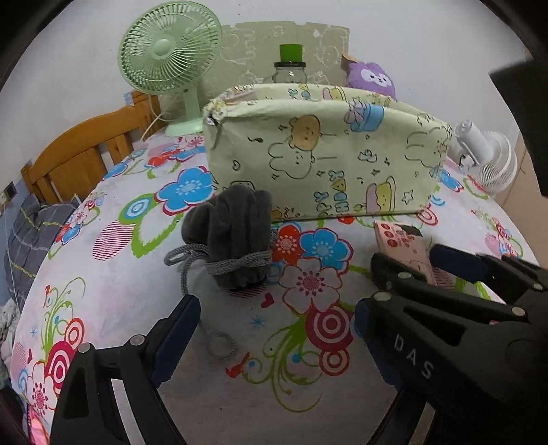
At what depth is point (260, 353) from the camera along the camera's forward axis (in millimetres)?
103

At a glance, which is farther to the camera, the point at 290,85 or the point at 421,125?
the point at 290,85

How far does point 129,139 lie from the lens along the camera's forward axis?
0.510m

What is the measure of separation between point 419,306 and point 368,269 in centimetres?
7.8

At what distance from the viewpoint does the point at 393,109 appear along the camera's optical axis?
4.12 inches

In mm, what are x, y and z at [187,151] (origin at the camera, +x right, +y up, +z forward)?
(-148, 147, 308)

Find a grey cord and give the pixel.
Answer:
[184,276]

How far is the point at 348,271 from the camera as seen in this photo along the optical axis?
13.8 centimetres

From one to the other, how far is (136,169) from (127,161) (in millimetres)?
81

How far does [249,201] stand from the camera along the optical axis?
0.384 feet

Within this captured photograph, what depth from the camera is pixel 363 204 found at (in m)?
0.162

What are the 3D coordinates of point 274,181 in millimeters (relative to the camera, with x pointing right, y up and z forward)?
(-1, 38, 137)

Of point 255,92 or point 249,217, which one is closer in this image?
point 249,217

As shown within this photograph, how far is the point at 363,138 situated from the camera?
0.120 m

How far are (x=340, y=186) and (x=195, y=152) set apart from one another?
251 millimetres

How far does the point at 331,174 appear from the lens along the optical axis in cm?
13.9

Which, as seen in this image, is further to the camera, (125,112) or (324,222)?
(125,112)
